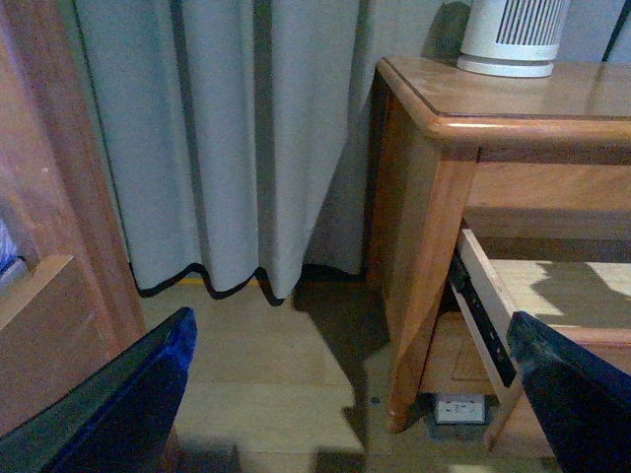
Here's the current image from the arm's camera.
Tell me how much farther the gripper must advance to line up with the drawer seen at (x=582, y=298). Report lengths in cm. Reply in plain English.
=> In the pointing direction, the distance still to close between the jaws and the drawer seen at (x=582, y=298) is 23.6 centimeters.
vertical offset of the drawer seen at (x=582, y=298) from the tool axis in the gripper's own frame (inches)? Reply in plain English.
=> The gripper's vertical error to the drawer seen at (x=582, y=298), expressed in its own frame, is 7.0 inches down.
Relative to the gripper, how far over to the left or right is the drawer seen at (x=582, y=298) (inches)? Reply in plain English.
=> The horizontal offset in the image from the tool tip to the drawer seen at (x=582, y=298) is 10.3 inches to the right.
